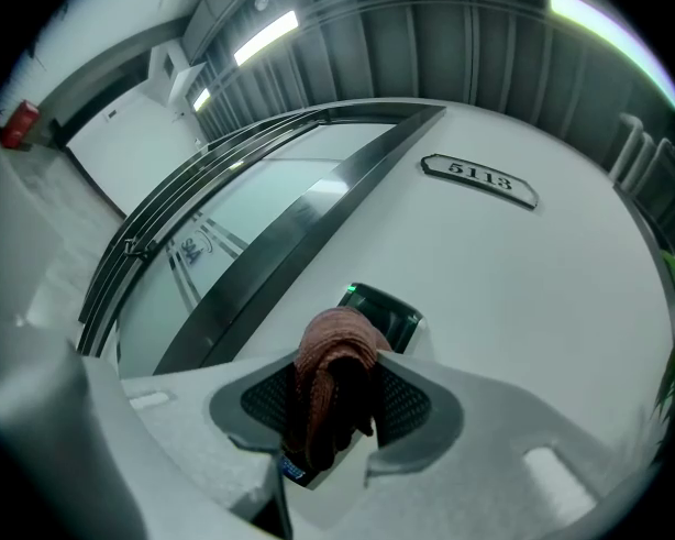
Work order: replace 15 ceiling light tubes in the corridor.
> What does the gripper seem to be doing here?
It seems to be holding a reddish-brown cloth-like item and a card up to a dark reader on the wall by a door.
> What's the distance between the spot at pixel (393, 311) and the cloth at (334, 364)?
7.9 cm.
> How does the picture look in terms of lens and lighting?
It is a strongly curved wide-angle view with dark corners, lit by bright ceiling lights.
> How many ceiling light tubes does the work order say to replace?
15 tubes
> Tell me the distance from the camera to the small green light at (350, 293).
15.7 cm.
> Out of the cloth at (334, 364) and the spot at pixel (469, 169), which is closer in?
The cloth at (334, 364).
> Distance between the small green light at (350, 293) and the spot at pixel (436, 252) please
13.2 cm.
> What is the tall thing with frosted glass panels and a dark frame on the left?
Door
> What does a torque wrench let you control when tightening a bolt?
The tightening torque applied
